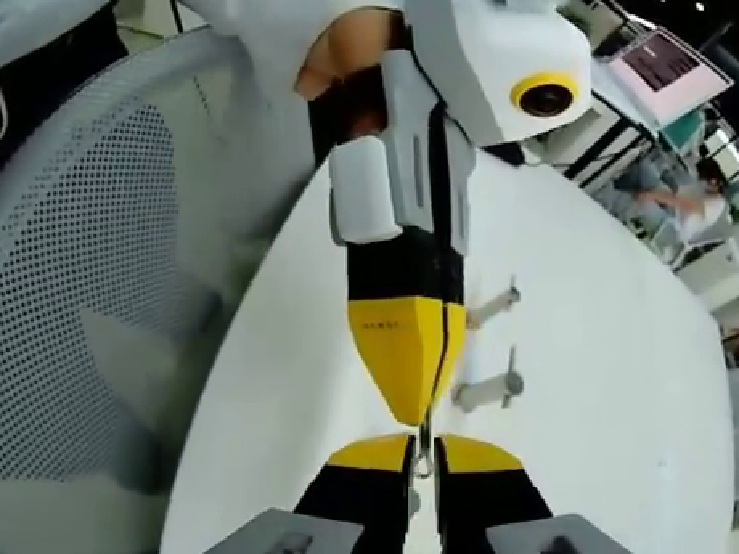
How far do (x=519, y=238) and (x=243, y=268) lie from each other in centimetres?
31.9

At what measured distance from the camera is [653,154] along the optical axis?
157.1cm

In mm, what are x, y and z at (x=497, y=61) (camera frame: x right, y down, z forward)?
(42, -77, 97)

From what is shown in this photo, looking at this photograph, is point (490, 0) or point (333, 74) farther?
point (333, 74)

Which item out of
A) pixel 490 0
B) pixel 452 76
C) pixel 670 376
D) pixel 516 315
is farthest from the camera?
pixel 670 376

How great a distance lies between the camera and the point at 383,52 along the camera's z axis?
0.100 meters

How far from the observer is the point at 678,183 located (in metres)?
1.427

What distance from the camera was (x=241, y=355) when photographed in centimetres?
22.6

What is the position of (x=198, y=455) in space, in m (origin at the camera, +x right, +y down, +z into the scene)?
(-0.118, 0.116, 0.183)

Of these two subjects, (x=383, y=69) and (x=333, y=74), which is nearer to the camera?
(x=383, y=69)

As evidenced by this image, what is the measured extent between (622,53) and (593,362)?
813 millimetres

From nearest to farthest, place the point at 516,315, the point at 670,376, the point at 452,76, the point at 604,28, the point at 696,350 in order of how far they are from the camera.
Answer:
the point at 452,76 < the point at 516,315 < the point at 670,376 < the point at 696,350 < the point at 604,28

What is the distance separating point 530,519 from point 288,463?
190mm

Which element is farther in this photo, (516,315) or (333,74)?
(516,315)

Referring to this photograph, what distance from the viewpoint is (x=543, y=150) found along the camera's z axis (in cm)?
192.5

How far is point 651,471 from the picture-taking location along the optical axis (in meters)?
0.295

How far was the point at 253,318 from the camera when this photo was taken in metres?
0.242

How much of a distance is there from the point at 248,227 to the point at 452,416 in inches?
9.00

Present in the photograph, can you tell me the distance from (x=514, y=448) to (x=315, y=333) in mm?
204

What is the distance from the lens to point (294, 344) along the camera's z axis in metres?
0.244

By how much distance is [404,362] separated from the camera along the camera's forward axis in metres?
0.101

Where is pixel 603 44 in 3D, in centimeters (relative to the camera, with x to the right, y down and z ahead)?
(223.9, -241.6, 220.4)

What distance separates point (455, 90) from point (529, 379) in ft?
0.928
